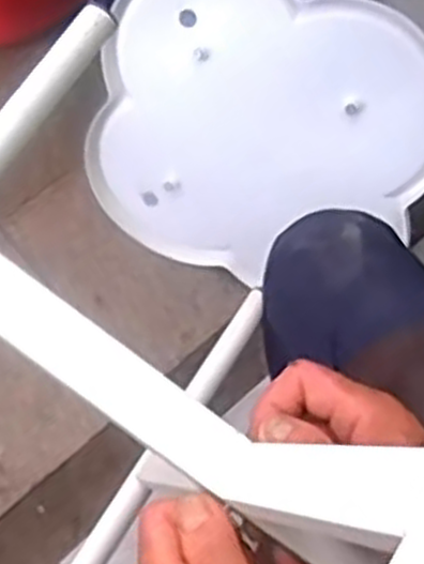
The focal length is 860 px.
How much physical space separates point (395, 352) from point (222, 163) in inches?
19.39

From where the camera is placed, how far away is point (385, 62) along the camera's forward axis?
85.0 centimetres

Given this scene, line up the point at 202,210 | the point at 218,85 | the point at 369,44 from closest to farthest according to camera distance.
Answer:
1. the point at 369,44
2. the point at 218,85
3. the point at 202,210

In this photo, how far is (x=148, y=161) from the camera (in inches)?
39.91

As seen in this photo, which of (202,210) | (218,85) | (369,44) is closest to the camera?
(369,44)

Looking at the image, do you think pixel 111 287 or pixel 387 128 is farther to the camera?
pixel 111 287

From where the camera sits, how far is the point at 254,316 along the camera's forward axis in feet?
2.138

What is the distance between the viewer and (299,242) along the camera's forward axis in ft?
2.000

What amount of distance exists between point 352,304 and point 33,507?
593 millimetres

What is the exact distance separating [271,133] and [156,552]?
61.6 cm

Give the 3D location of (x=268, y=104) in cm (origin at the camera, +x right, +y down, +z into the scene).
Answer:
(6.2, -19.6, 92.9)

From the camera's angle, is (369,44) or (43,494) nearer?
(369,44)

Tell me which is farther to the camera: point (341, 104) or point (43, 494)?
point (43, 494)

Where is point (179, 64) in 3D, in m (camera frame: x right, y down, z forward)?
(-0.036, -0.240, 0.929)

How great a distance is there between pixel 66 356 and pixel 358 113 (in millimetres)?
575

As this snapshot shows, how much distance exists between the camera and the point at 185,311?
1.092 m

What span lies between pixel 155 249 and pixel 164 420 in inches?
27.38

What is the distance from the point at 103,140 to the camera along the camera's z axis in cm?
101.2

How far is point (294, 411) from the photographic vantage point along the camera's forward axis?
1.442 feet

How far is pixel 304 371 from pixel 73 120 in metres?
0.766

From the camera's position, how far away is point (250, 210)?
1013 millimetres

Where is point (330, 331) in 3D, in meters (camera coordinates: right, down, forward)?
(0.079, 0.032, 0.577)

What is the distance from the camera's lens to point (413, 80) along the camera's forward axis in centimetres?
84.9
